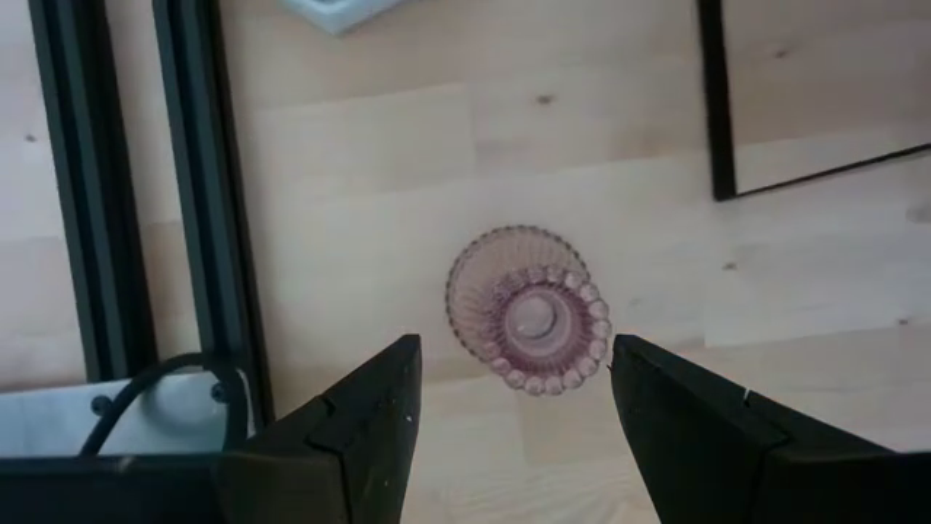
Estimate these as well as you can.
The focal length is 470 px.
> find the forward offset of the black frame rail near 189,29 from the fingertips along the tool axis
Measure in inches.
5.4 inches
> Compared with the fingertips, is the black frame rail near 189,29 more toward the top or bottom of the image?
top
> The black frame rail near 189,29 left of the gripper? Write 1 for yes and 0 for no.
1
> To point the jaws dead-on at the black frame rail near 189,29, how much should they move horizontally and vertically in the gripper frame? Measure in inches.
left by 5.4 inches and up by 3.3 inches
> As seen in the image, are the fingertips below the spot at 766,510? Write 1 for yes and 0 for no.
0
